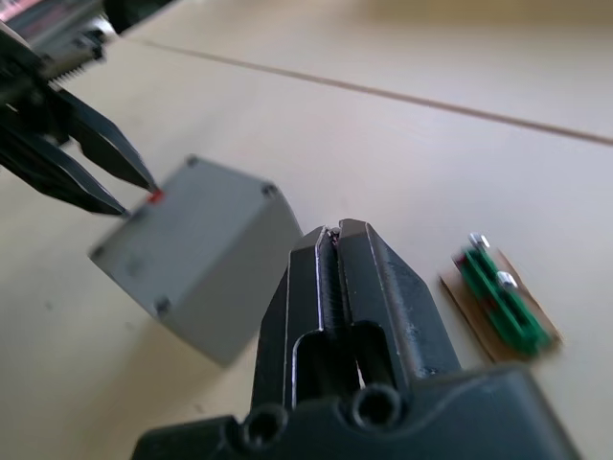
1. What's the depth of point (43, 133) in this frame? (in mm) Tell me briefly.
The range from the camera to point (43, 133) is 203mm.
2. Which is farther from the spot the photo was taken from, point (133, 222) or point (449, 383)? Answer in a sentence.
Between point (133, 222) and point (449, 383), the object deeper in the scene is point (133, 222).
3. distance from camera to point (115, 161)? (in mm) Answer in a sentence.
From where the picture was taken, point (115, 161) is about 218mm away.
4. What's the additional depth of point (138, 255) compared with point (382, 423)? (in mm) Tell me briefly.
Along the optical axis, point (138, 255) lies beyond point (382, 423) by 113mm.
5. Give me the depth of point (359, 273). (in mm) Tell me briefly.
Point (359, 273) is at a depth of 72mm.
